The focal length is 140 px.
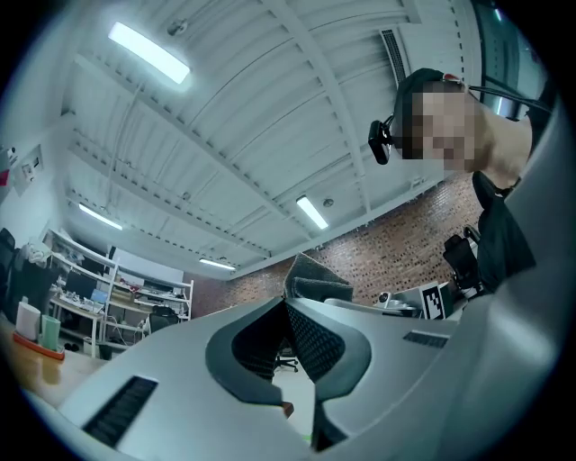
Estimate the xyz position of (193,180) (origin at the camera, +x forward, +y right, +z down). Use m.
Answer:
(1.860, -1.521, -0.787)

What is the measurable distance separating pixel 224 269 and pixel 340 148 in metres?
5.167

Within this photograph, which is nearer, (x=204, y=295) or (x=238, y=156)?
(x=238, y=156)

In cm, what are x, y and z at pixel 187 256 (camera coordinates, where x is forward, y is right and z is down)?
(344.4, -294.7, 78.9)

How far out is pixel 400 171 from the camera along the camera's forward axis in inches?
98.65

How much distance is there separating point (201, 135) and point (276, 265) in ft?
11.900

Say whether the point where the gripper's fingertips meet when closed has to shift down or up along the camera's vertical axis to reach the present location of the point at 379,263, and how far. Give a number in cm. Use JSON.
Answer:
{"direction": "down", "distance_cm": 72.3}

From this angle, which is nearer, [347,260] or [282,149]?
[282,149]

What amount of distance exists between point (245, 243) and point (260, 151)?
2.520 m

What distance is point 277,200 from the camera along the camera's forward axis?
2645 mm

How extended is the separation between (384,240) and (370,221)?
617 millimetres

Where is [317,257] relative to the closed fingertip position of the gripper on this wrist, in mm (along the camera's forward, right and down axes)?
(3401, 770, 680)

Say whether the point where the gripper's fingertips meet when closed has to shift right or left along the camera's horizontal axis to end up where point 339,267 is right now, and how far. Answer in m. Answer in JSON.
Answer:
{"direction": "right", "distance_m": 1.250}

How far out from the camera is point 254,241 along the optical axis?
3.747 metres

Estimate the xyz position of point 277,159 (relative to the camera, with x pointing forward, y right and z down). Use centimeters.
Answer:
(193.4, -15.5, -106.1)

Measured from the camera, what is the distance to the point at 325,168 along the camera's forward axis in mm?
2193

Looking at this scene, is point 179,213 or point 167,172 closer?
point 167,172

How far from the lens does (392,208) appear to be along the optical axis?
10.008ft

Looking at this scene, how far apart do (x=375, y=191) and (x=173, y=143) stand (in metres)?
4.050

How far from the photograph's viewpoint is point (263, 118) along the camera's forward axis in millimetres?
1402

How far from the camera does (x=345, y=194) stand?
111.38 inches

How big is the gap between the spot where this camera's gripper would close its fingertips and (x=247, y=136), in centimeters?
200.9

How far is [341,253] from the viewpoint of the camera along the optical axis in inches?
127.57

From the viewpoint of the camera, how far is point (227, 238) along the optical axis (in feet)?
10.354

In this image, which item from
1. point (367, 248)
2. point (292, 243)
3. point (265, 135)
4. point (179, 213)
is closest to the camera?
point (265, 135)

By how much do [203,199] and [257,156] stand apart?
1.277m

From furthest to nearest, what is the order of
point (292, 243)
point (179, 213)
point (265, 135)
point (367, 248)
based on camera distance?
point (292, 243) → point (367, 248) → point (179, 213) → point (265, 135)
